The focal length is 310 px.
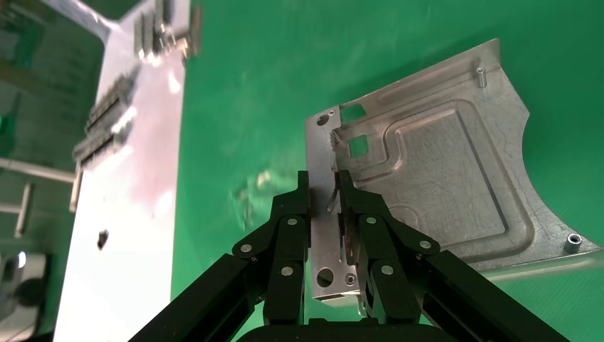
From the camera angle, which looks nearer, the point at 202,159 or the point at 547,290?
the point at 547,290

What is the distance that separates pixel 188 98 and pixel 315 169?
8.58 inches

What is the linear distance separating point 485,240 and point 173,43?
0.628m

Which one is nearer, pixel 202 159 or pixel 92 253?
pixel 202 159

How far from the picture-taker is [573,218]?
0.147 meters

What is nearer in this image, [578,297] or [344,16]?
[578,297]

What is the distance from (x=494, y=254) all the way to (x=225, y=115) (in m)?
0.239

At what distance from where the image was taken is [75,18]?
750mm

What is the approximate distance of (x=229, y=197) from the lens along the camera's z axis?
26.2 centimetres

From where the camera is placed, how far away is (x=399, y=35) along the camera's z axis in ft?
0.723

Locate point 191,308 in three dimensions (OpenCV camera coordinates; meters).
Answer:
(-0.030, 0.036, 0.084)

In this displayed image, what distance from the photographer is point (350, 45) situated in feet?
0.786

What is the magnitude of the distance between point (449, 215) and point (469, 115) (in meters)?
0.058

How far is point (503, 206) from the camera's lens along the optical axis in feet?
0.495

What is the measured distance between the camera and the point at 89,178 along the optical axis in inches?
24.84

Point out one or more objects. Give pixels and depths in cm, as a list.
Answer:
- plate (441, 178): 17.1 cm

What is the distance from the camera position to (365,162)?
0.197 m

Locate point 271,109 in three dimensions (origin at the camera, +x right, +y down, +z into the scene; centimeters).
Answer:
(-2.7, -5.6, 26.5)
